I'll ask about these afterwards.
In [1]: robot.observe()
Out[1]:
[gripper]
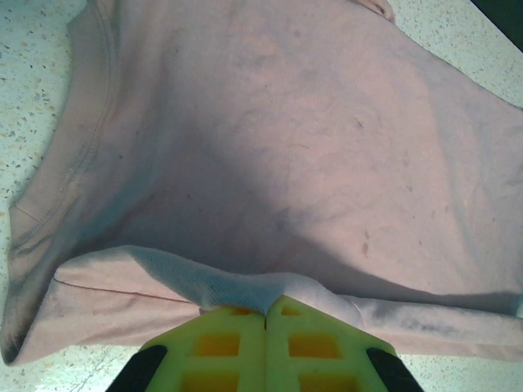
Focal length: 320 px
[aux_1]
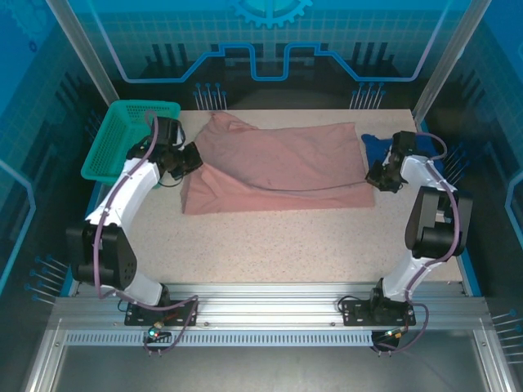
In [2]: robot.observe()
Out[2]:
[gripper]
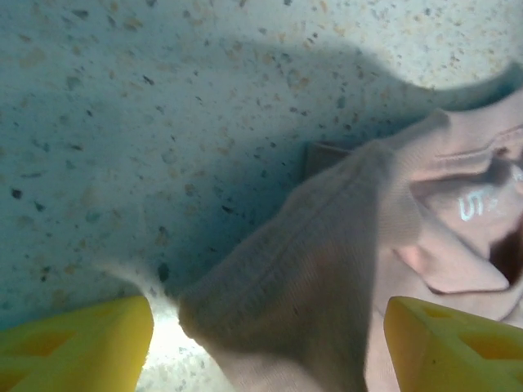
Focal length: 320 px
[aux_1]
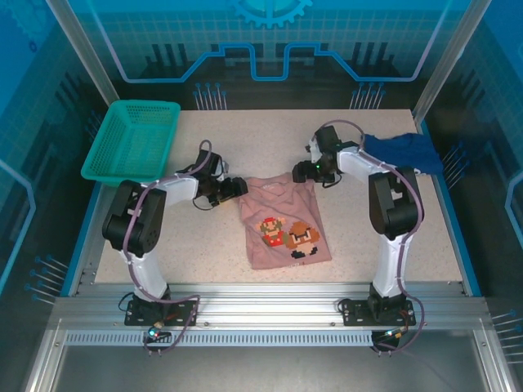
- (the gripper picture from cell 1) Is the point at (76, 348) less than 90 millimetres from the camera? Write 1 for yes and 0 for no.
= 0
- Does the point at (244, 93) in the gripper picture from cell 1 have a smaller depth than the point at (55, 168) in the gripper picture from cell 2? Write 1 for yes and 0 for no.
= 0
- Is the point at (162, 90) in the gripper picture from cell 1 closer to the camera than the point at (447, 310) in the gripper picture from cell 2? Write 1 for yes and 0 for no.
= 0
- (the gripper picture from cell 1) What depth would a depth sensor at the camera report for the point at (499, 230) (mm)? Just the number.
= 464
